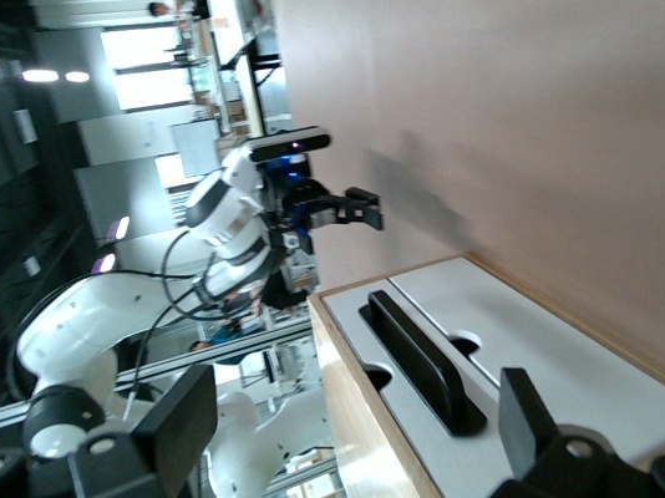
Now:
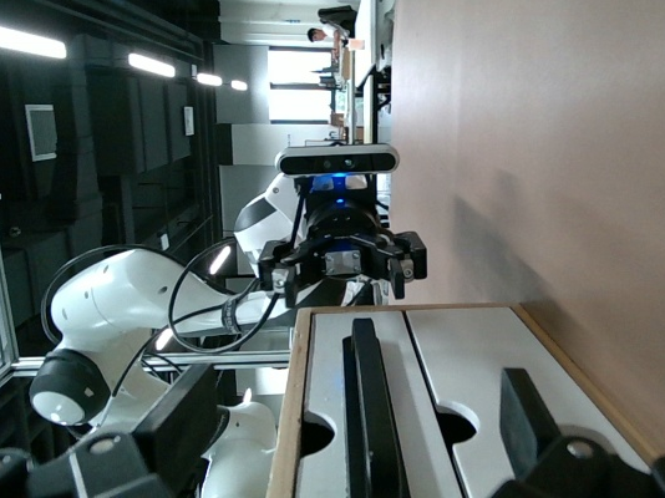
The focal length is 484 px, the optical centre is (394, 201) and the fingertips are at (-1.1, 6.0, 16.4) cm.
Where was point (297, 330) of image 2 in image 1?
[316, 312]
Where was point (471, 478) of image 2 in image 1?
[492, 373]
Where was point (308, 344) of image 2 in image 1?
[332, 320]
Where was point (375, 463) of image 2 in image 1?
[445, 373]
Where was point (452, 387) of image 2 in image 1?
[454, 322]
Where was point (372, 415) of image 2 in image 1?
[428, 348]
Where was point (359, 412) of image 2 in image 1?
[413, 349]
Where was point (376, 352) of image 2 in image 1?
[398, 310]
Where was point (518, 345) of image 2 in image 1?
[482, 283]
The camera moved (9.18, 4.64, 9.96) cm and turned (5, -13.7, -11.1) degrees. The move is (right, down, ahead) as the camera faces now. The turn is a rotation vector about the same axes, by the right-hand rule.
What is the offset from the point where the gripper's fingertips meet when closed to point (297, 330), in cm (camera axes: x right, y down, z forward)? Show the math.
Match in image 1: (316, 312)
Lens distortion: small
Without the rotation = (316, 312) rotated by (-5, 13.7, 11.1) degrees = (407, 349)
Parallax in x = 407 - 297 = 110 px
Pixels from centre = 407 - 394 = 13 px
Depth = (focal length × move right - pixels from centre × move ahead) / parallax = (484 × 9.18 - 13 × 9.96) / 110 = (4443.12 - 129.48) / 110 = 4313.64 / 110 = 39.2 cm
Right of the camera = (x - centre x) × depth / focal length = (297 - 394) × 39.2 / 484 = -7.9 cm
Down from the camera = (y - centre y) × depth / focal length = (330 - 201) × 39.2 / 484 = 10.4 cm
Offset = (right, down, depth) - fingertips = (-7.9, 10.4, 39.2) - (-1.1, 6.0, 16.4) = (-6.8, 4.4, 22.8) cm
Between the fingers? no
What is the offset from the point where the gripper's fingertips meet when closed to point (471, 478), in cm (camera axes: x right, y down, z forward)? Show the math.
Match in image 1: (492, 373)
Lens distortion: small
Without the rotation = (492, 373) rotated by (-5, 13.7, 11.1) degrees = (582, 467)
Parallax in x = 582 - 471 = 111 px
Pixels from centre = 582 - 394 = 188 px
Depth = (focal length × move right - pixels from centre × move ahead) / parallax = (484 × 9.18 - 188 × 9.96) / 111 = (4443.12 - 1872.48) / 111 = 2570.64 / 111 = 23.2 cm
Right of the camera ≈ 3.7 cm
Down from the camera ≈ 13.5 cm
Offset = (right, down, depth) - fingertips = (3.7, 13.5, 23.2) - (-1.1, 6.0, 16.4) = (4.8, 7.5, 6.8) cm
Between the fingers? no
